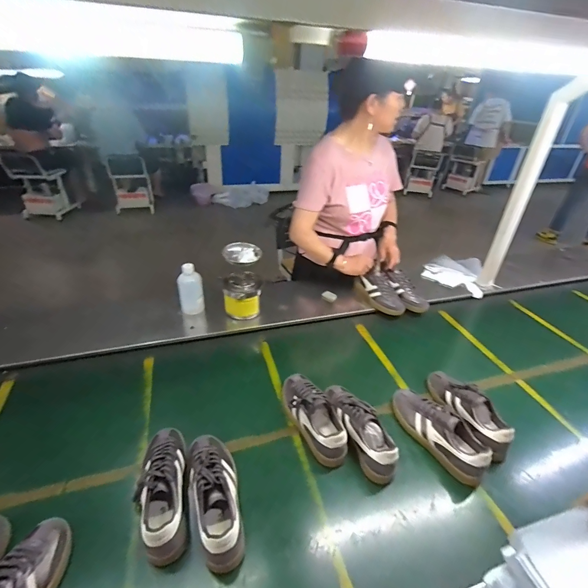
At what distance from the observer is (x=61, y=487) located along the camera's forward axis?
27.44 inches

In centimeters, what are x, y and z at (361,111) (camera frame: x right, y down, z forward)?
(21.5, -57.7, 106.4)

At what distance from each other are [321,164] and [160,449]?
3.078 ft

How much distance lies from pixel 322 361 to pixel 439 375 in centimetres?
56.6

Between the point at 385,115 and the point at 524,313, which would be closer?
the point at 385,115

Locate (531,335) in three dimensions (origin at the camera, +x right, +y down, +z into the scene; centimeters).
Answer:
(91.5, 16.1, 129.2)

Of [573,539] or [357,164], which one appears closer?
[573,539]

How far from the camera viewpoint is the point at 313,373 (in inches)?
56.23

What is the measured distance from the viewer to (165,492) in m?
0.625

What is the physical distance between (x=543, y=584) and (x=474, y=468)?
26.7cm

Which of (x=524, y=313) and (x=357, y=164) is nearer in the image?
(x=357, y=164)

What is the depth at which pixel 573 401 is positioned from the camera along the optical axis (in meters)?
1.054

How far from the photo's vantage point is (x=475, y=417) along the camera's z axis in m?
0.796

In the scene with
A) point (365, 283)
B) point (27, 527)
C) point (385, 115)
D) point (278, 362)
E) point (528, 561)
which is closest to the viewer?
point (528, 561)

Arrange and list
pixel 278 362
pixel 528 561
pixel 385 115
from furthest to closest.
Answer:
pixel 278 362
pixel 385 115
pixel 528 561

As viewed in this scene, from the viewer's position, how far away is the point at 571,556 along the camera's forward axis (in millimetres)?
457

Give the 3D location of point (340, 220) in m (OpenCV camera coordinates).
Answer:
(0.167, -0.263, 1.202)

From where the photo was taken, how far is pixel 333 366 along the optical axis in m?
1.432

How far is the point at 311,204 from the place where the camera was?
1.150 meters

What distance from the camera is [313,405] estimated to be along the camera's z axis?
0.775m

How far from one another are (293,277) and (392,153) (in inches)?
23.89

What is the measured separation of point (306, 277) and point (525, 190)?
846 mm

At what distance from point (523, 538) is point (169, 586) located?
1.974 ft
